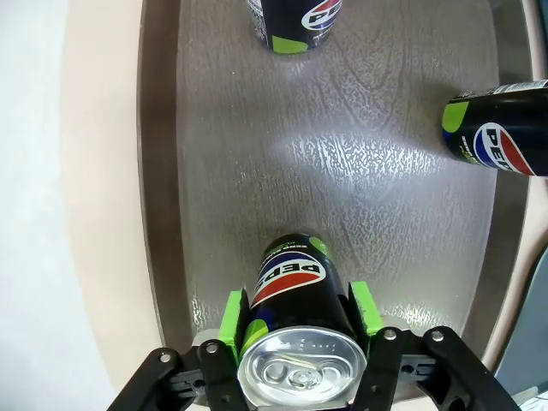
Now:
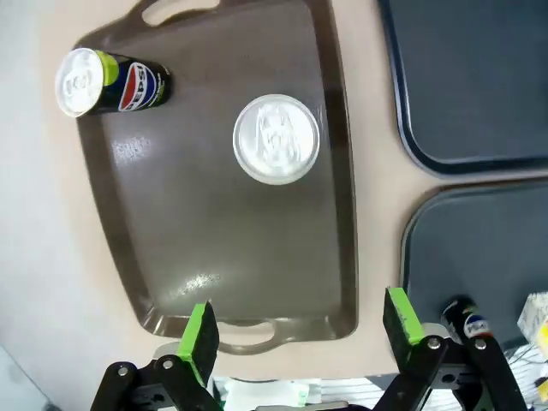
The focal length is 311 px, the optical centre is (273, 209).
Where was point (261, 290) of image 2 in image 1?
hidden
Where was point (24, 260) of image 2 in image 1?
out of view
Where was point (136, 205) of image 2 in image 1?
[210, 205]
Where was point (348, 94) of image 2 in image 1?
hidden
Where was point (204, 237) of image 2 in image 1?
hidden
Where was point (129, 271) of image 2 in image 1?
[171, 311]
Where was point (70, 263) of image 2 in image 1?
[55, 282]
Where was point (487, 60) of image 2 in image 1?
out of view
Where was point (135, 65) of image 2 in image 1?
out of view
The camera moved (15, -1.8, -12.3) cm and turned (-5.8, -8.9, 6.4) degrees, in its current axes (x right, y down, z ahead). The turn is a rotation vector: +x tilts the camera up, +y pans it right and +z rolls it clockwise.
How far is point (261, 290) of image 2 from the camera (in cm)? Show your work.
In image 1: hidden, so can't triangulate
Depth by eye: about 35.9 cm
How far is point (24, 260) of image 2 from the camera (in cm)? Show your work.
In image 1: out of view, so can't triangulate
Depth by eye: about 43.3 cm
